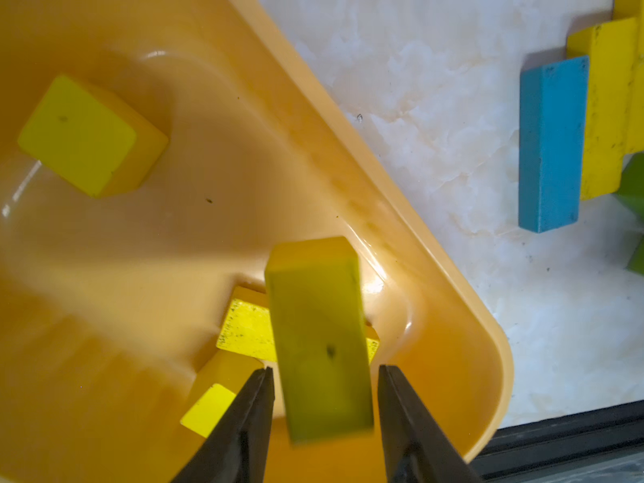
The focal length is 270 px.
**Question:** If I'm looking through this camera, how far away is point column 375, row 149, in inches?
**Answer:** 6 in

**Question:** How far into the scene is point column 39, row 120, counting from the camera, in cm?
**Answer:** 9 cm

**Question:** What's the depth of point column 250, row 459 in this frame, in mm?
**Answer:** 74 mm

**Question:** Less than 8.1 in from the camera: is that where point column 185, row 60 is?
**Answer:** yes

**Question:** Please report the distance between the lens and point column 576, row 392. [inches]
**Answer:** 9 in

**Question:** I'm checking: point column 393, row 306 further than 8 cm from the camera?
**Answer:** yes

